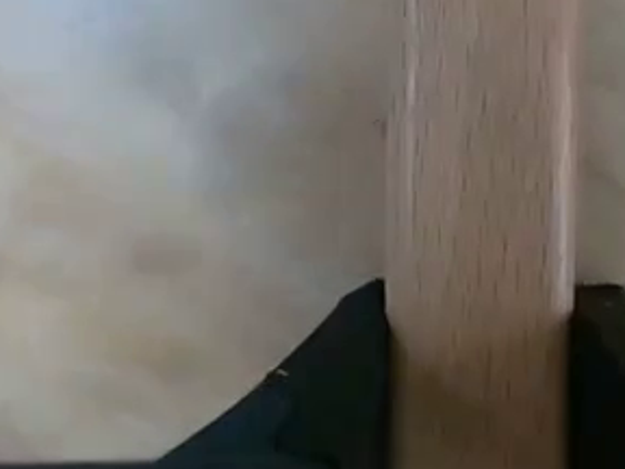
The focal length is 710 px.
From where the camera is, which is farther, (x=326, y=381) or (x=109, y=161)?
(x=109, y=161)

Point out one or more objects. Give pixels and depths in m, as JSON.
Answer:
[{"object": "tan block", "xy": [476, 220], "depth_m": 0.087}]

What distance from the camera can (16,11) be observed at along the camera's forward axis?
11.1 centimetres

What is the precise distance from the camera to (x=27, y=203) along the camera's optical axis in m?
0.113

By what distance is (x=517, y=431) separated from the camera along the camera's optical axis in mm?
87

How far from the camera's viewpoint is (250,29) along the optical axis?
104 mm

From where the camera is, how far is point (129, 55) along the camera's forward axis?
0.355 feet

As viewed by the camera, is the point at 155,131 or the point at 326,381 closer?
the point at 326,381

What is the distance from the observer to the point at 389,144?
90mm

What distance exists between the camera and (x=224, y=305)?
10.7 centimetres

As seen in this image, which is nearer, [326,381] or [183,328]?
[326,381]

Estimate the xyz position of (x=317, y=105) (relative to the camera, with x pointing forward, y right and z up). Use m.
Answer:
(0.103, 0.001, 0.019)

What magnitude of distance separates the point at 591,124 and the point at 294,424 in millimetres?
62

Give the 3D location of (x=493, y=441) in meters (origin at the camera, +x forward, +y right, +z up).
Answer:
(0.087, 0.023, -0.026)

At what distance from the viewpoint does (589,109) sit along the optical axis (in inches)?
3.82

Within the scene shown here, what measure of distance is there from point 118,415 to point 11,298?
0.080 ft
